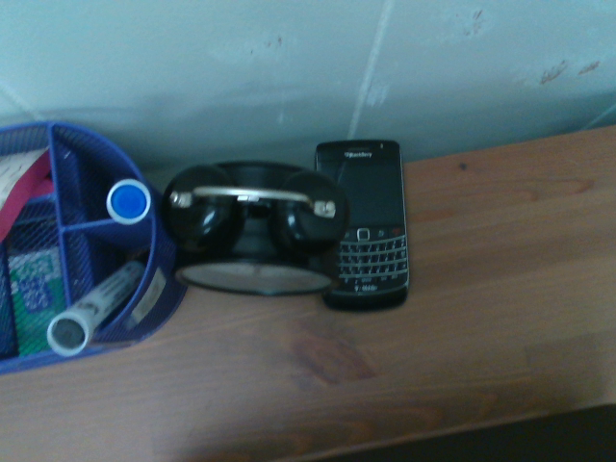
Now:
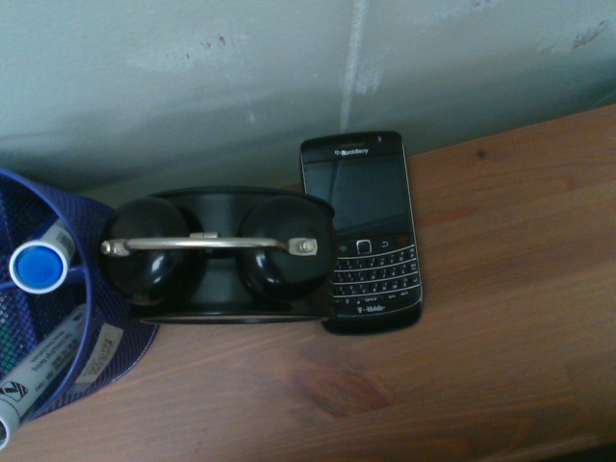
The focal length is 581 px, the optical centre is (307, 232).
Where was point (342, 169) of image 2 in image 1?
[346, 169]
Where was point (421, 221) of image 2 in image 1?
[411, 219]
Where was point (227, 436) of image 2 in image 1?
[234, 394]
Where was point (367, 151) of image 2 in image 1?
[371, 155]
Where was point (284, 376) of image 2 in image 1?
[287, 344]
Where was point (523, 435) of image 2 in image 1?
[487, 407]
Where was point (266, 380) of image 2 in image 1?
[271, 347]
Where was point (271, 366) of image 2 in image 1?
[277, 334]
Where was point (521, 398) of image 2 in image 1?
[487, 375]
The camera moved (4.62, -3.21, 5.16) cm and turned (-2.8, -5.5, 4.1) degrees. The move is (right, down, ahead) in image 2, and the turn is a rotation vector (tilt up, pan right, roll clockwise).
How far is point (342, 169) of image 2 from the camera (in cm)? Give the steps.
Match in image 1: (346, 169)
Lens distortion: small
Without the rotation = (346, 169) rotated by (2.8, 5.5, -4.1) degrees = (397, 135)
Disparity in x = 397 - 342 = 55 px
Pixels from centre = 397 - 307 = 90 px
Depth = (focal length * move right - pixels from centre * move ahead) / disparity = (581 * 4.62 - 90 * 5.16) / 55 = (2684.22 - 464.4) / 55 = 2219.82 / 55 = 40.4 cm
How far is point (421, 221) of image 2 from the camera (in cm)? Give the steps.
Match in image 1: (411, 219)
Lens distortion: small
Without the rotation = (411, 219) rotated by (2.8, 5.5, -4.1) degrees = (468, 180)
Disparity in x = 468 - 421 = 47 px
Pixels from centre = 468 - 307 = 161 px
Depth = (focal length * move right - pixels from centre * move ahead) / disparity = (581 * 4.62 - 161 * 5.16) / 47 = (2684.22 - 830.76) / 47 = 1853.46 / 47 = 39.4 cm
